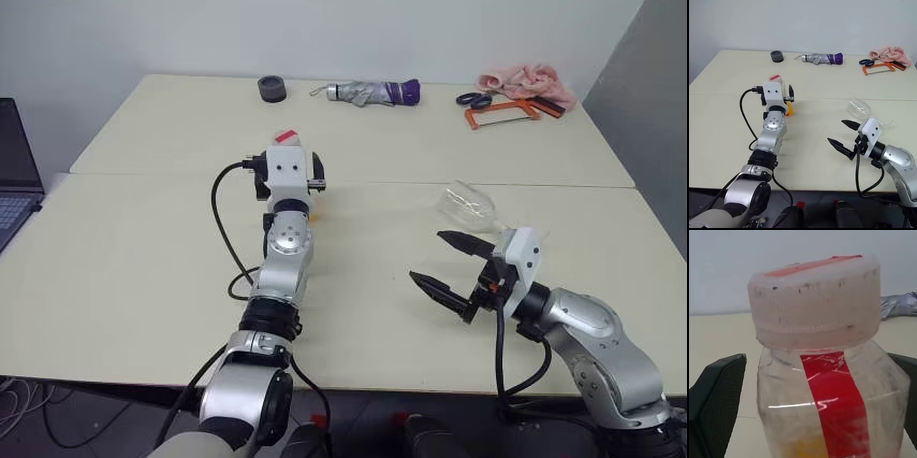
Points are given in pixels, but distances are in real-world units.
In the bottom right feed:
pixel x=699, y=412 ↔ pixel x=916, y=305 distance: 17.5 inches.
pixel x=726, y=423 depth estimate: 2.8 inches.
pixel x=699, y=412 z-depth: 2.2 inches.
